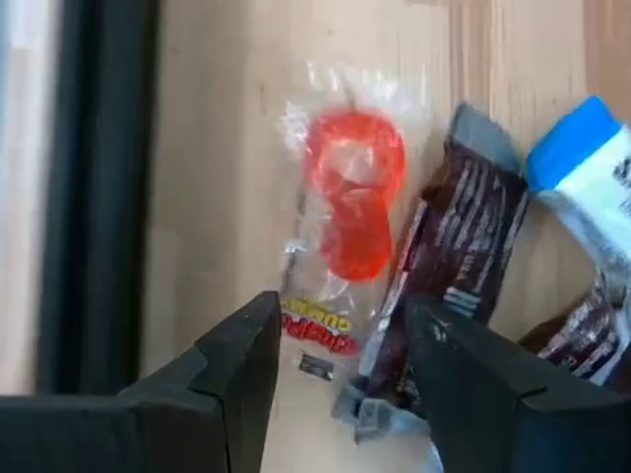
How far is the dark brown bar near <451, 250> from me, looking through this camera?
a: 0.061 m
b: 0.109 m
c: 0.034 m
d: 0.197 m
b: 0.109 m

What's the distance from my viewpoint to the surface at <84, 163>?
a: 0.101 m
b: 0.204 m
a: 0.101 m

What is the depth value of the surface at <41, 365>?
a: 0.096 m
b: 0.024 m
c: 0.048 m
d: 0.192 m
a: 0.096 m

